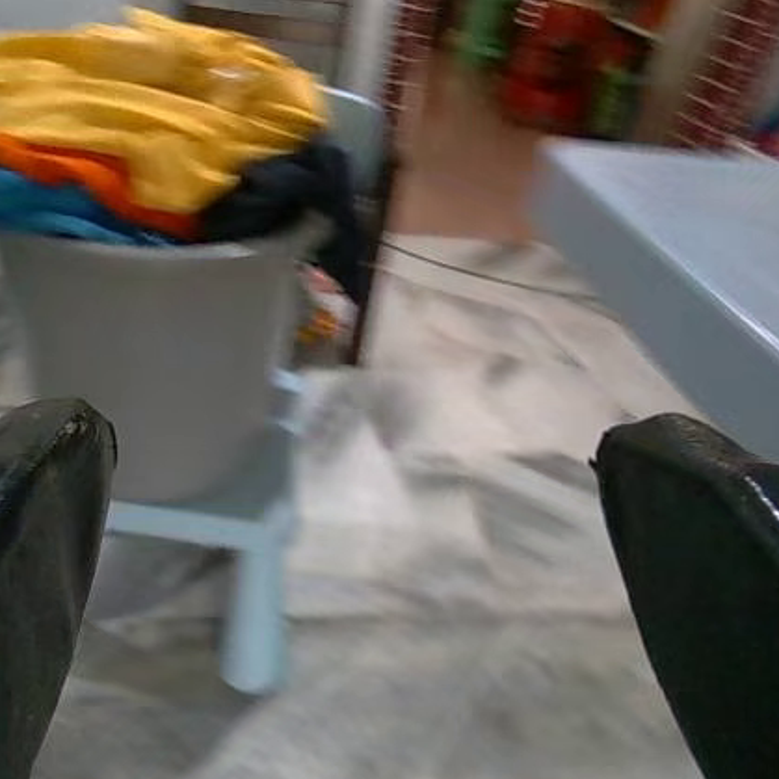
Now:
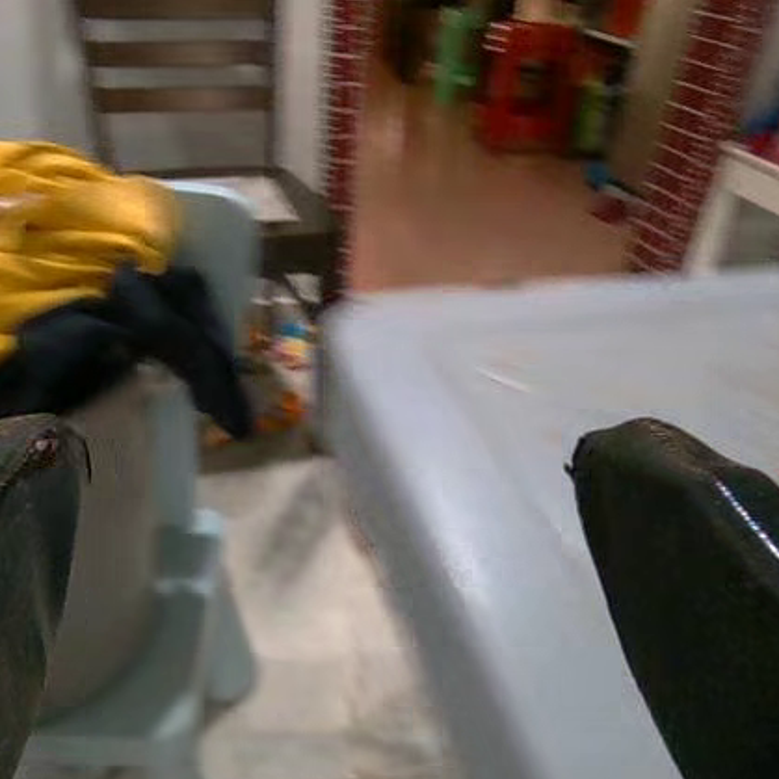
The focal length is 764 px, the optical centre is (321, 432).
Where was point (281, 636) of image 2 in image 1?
[319, 504]
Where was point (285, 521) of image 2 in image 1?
[320, 415]
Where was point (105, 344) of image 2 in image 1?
[305, 187]
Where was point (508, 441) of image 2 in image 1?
[673, 209]
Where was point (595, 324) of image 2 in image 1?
[709, 171]
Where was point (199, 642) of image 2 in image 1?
[289, 466]
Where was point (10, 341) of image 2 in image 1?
[227, 178]
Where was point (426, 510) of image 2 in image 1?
[638, 228]
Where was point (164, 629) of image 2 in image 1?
[261, 453]
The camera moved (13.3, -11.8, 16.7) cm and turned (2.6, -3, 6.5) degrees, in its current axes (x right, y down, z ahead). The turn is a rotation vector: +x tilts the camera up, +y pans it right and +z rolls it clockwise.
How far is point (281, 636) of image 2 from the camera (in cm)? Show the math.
In image 1: (319, 504)
Lens distortion: small
With the camera's turn undone = (319, 504) rotated by (-2.6, 3, -6.5) degrees = (369, 537)
Shift in y = 537 - 636 = -99 px
Pixels from centre = 537 - 432 = 105 px
Depth = (focal length * move down - pixels from centre * move ahead) / shift = (764 * (-11.8) - 105 * 16.7) / (-99) = (-9015.2 - 1753.5) / (-99) = -10768.7 / (-99) = 108.8 cm
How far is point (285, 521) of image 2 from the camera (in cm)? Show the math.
In image 1: (320, 415)
Lens distortion: small
With the camera's turn undone = (320, 415) rotated by (-2.6, 3, -6.5) degrees = (360, 448)
Shift in x = 360 - 285 = 75 px
Pixels from centre = 360 - 321 = 39 px
Depth = (focal length * move right - pixels from centre * move ahead) / shift = (764 * 13.3 - 39 * 16.7) / 75 = (10161.2 - 651.3) / 75 = 9509.9 / 75 = 126.8 cm
